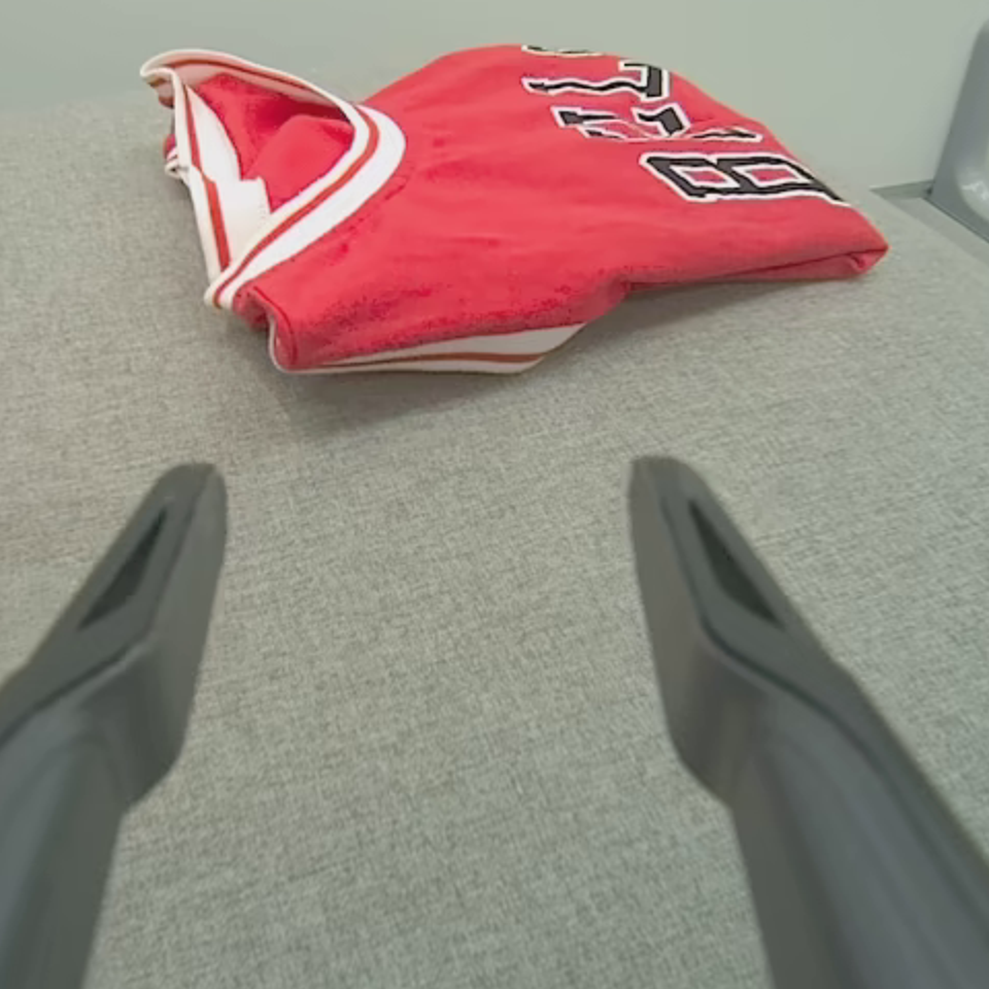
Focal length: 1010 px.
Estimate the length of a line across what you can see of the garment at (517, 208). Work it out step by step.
True size ≈ 21.3 cm
Endpoints: (195, 215), (846, 202)
Size in the image = √((846 − 195)² + (215 − 202)²) = 651 px
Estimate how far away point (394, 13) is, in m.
0.760
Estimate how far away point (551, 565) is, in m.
0.241
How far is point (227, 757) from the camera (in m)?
0.205
